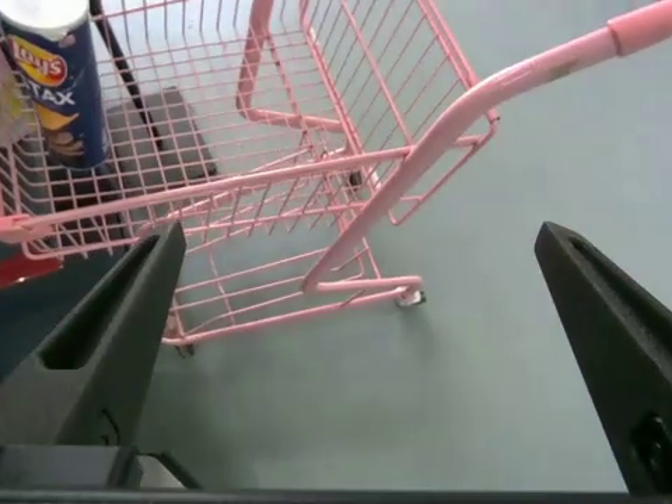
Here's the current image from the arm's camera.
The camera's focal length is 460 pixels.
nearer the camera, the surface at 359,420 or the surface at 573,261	The surface at 573,261.
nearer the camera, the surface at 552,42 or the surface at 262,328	The surface at 262,328.
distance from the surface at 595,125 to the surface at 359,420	1.12m.
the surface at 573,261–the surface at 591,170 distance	1.46m.
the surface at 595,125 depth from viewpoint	1.42m.
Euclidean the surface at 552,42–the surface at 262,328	1.30m.
